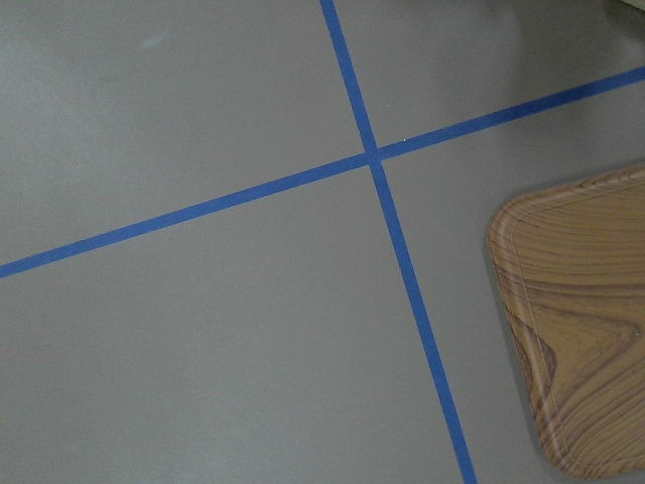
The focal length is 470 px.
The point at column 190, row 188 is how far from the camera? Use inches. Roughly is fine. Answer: 15 in.
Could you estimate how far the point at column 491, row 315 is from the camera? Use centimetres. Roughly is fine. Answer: 36 cm.
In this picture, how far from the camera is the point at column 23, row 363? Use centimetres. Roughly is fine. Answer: 39 cm.
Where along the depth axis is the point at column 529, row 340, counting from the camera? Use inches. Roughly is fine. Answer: 14 in.
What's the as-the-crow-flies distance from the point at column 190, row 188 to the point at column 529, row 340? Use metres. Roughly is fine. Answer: 0.28 m.
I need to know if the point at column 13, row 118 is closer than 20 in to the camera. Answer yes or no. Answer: Yes.
